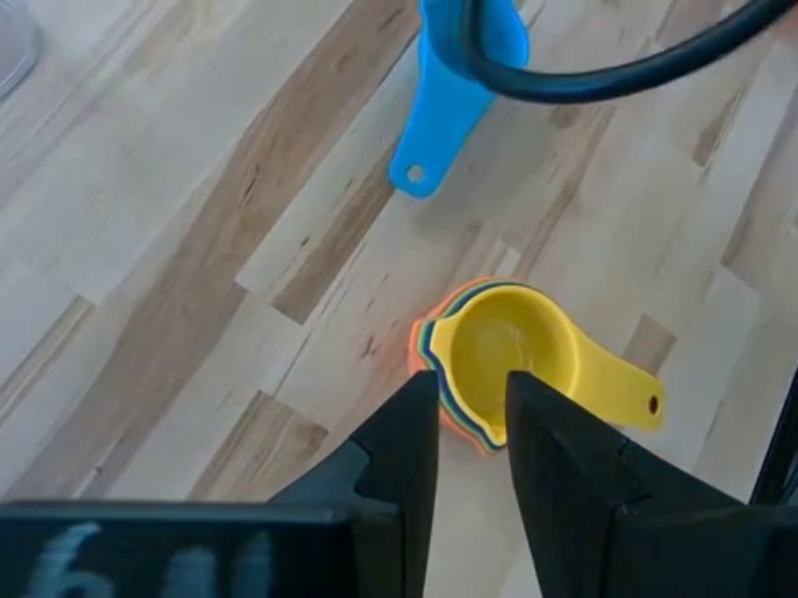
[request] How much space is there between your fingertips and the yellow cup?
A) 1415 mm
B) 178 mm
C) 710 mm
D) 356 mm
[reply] B
